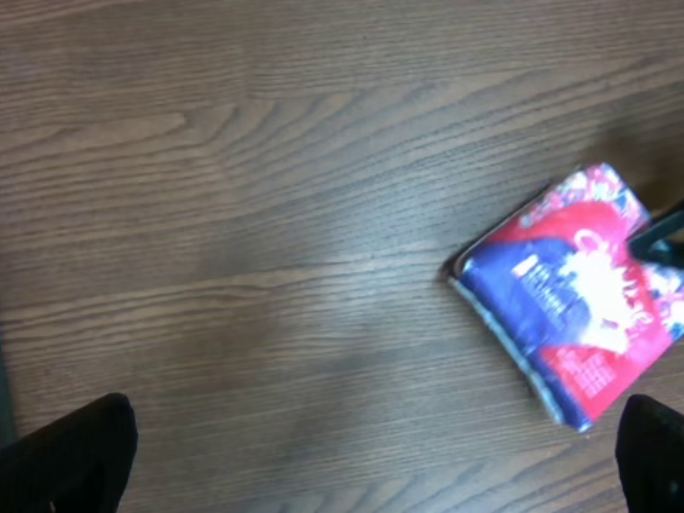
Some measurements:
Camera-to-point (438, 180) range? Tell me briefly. 344 millimeters from the camera.
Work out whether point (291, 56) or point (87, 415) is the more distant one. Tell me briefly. Probably point (291, 56).
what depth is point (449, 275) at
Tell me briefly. Approximately 339 millimeters.
